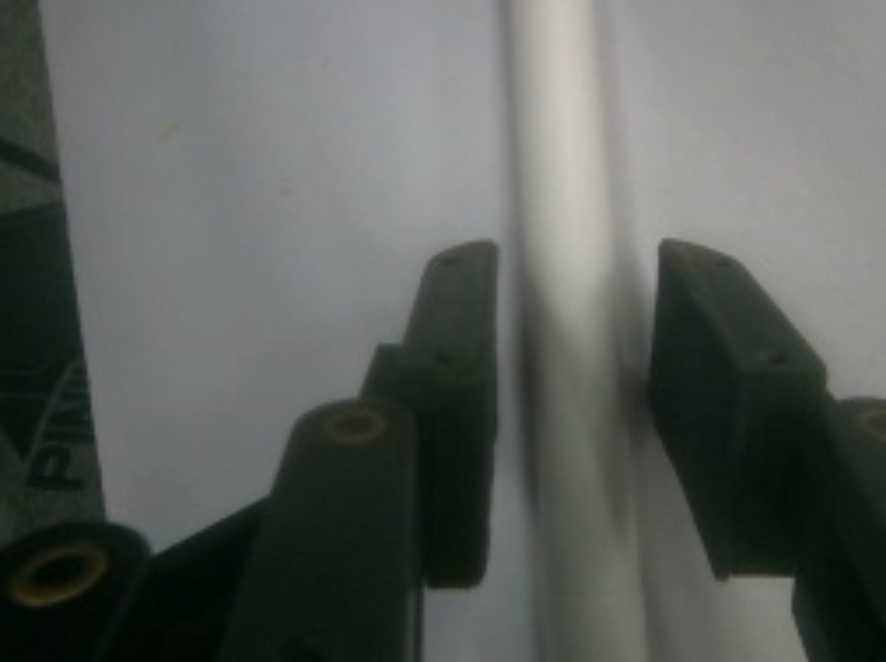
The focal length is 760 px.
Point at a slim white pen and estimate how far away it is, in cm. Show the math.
Pixel: (562, 180)
Edges: (524, 253), (611, 246)
Span in the image = sqrt((611 - 524)**2 + (253 - 246)**2) = 87 px
Actual span ~ 1.3 cm
Distance = focal length * actual span / span in the image = 760 * 1.3 / 87 = 11.4 cm
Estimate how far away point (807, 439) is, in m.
0.070
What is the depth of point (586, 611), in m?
0.098
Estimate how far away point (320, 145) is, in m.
0.123
